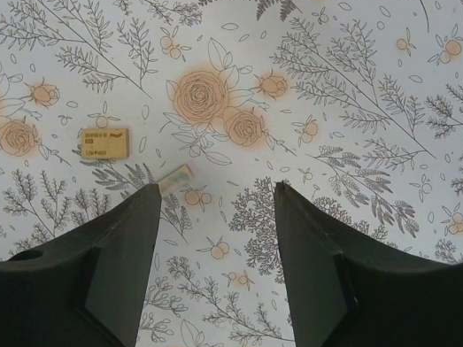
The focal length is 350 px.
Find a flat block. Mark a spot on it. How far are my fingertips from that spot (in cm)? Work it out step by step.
Where the fingertips would meet: at (216, 191), depth ≈ 14.9 cm
Flat block: at (104, 142), depth ≈ 25.1 cm
Forward = object depth - fingertip depth = 25.1 - 14.9 = 10.2 cm
Right of the fingertips ≈ -8.2 cm
Down from the fingertips ≈ -2.2 cm
Distance = sqrt(forward^2 + right^2 + down^2) = sqrt(10.2^2 + (-8.2)^2 + (-2.2)^2) = 13.3 cm
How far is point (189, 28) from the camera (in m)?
0.262
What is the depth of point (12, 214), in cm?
26.3
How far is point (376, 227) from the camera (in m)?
0.278
